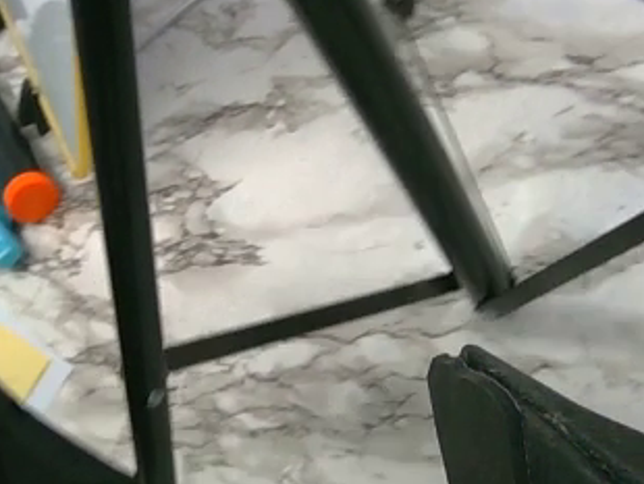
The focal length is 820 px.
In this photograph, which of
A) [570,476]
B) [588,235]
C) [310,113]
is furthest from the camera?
[310,113]

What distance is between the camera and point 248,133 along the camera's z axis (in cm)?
46.2

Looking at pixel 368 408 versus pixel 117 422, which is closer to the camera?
pixel 368 408

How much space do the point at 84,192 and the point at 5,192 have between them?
4.8 centimetres

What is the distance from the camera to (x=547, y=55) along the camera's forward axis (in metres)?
0.405

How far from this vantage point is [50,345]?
1.458ft

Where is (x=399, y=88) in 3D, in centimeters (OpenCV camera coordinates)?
(2.0, -4.1, 22.1)

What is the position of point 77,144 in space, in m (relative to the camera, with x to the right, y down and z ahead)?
(-0.134, -0.054, 0.439)

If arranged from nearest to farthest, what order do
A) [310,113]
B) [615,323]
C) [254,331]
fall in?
1. [615,323]
2. [254,331]
3. [310,113]

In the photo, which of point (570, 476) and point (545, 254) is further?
point (545, 254)

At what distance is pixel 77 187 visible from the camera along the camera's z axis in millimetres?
501

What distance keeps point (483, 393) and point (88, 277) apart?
1.208 ft

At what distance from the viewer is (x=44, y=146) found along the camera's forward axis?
53.6 centimetres

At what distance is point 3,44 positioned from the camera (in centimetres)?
62.2

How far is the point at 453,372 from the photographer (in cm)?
14.4

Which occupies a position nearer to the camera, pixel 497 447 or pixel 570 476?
pixel 570 476

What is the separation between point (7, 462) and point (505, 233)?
8.90 inches

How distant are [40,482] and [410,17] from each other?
0.310 metres

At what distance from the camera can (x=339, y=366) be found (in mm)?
366

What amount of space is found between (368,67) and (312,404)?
19.1 cm

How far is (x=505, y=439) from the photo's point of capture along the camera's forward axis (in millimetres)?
117

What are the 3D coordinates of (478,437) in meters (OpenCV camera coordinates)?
(0.024, 0.031, 0.130)

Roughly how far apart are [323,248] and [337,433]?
94mm
